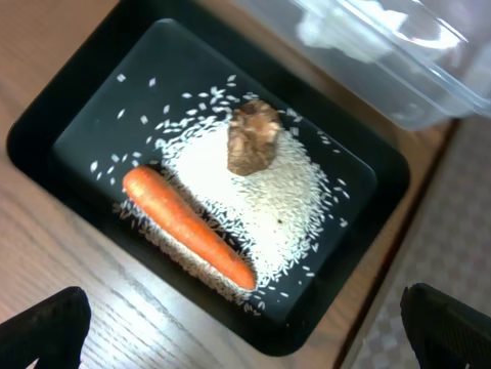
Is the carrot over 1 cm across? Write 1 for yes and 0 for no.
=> 1
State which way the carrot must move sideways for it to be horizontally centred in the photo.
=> right
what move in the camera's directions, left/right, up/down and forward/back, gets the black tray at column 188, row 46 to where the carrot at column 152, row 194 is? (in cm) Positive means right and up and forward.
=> (-1.9, -13.1, -4.4)
